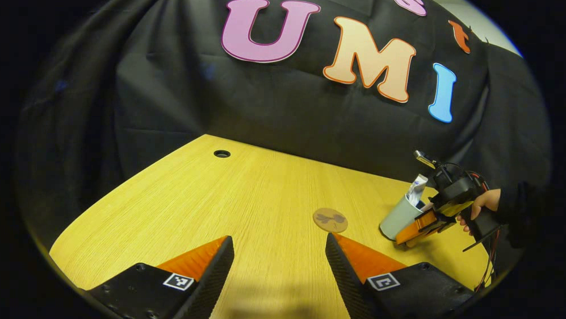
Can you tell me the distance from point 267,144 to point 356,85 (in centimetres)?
40.7

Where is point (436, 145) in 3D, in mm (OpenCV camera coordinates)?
(737, -78, 636)

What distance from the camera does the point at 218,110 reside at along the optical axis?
60.3 cm

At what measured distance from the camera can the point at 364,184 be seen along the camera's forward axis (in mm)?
628

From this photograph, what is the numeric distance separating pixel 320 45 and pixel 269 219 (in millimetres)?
590

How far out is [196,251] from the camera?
0.106m

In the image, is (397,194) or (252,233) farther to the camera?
(397,194)

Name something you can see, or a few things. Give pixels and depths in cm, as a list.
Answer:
- cup [397, 218]: 34.0 cm

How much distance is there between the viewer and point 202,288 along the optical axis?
67 millimetres

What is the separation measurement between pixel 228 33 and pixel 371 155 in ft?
2.456

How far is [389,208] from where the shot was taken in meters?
0.504

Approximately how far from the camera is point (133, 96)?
45.7 cm

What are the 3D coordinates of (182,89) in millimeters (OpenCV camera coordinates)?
(-359, -285, 535)

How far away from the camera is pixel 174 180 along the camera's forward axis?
0.365 meters

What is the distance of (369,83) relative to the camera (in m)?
0.534

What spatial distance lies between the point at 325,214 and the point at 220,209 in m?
0.239

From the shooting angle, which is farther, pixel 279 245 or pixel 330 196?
pixel 330 196

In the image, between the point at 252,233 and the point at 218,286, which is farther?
the point at 252,233
